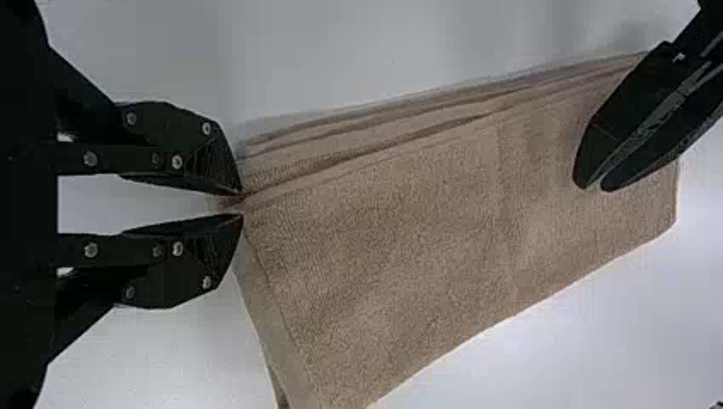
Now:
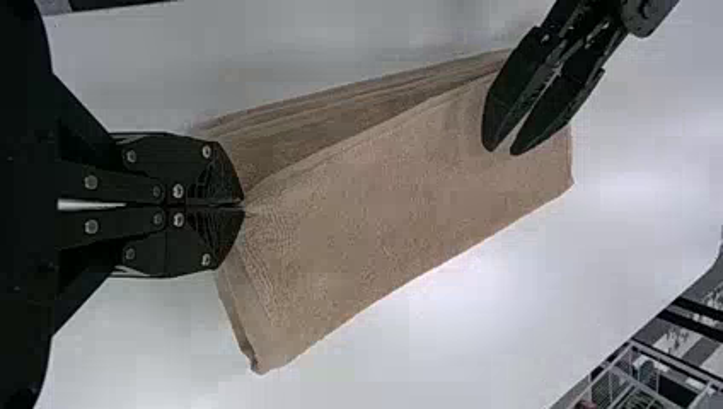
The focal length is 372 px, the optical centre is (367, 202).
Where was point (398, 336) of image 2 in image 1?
[452, 392]
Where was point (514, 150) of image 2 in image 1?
[607, 185]
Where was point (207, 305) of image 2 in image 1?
[238, 349]
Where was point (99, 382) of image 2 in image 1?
out of view
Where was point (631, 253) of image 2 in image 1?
out of view
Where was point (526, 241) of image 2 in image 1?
[607, 286]
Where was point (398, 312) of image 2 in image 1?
[455, 364]
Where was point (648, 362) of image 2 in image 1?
out of view
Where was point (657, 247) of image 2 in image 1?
out of view
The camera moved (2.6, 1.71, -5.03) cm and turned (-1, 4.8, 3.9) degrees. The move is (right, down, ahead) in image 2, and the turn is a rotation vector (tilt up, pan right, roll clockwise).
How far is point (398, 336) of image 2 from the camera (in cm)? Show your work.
Match in image 1: (452, 392)
Lens distortion: small
Without the rotation = (452, 392) rotated by (1, -4.8, -3.9) degrees = (431, 376)
Disparity in y = 376 - 336 = 40 px
Pixels from centre = 376 - 202 = 174 px
Depth = (focal length * move down - pixels from centre * move ahead) / disparity = (372 * 1.71 - 174 * (-5.03)) / 40 = (636.12 - (-875.22)) / 40 = 1511.34 / 40 = 37.8 cm
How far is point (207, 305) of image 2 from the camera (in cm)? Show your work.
Match in image 1: (238, 349)
Lens distortion: small
Without the rotation = (238, 349) rotated by (1, -4.8, -3.9) degrees = (214, 356)
Disparity in y = 356 - 305 = 51 px
Pixels from centre = 356 - 202 = 154 px
Depth = (focal length * move down - pixels from centre * move ahead) / disparity = (372 * 1.71 - 154 * (-5.03)) / 51 = (636.12 - (-774.62)) / 51 = 1410.74 / 51 = 27.7 cm
